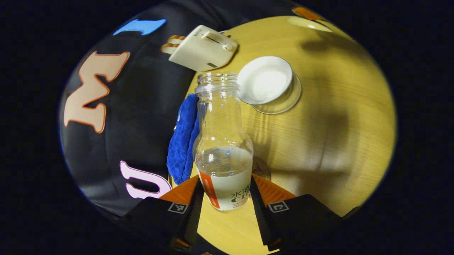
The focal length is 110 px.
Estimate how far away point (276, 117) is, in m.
0.163
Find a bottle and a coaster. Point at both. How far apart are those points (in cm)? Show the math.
Bottle: at (223, 141), depth ≈ 8.8 cm
Coaster: at (261, 169), depth ≈ 15.1 cm
Gap in the image plane ≈ 7.8 cm
Depth gap = 15.1 - 8.8 = 6.3 cm
Distance = √(gap in the image plane² + depth gap²) = √(7.8² + 6.3²) = 10.0 cm
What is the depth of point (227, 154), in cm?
8.7
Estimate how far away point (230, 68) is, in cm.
27.1
